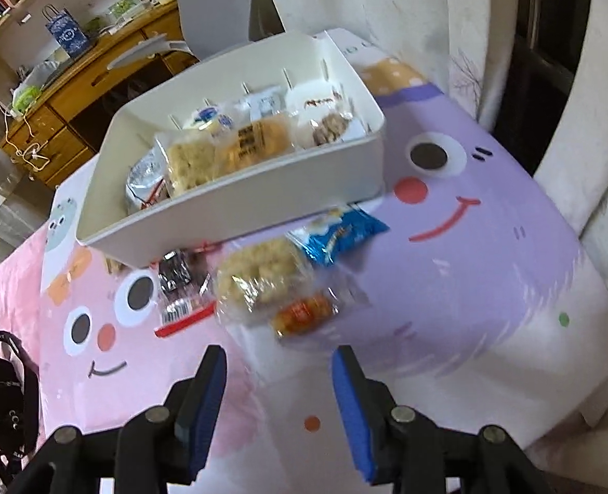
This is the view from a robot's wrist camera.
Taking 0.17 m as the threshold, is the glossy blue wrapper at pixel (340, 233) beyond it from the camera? Yes.
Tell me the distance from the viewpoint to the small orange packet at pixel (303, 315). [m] It's roughly 0.243 m from the lens.
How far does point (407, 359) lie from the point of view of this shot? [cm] Point (407, 359) sits about 22.5 cm away.
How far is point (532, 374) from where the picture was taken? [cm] That's 19.0 cm.
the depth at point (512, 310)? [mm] Approximately 218 mm.
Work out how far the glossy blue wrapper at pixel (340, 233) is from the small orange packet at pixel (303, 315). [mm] About 72 mm apart.
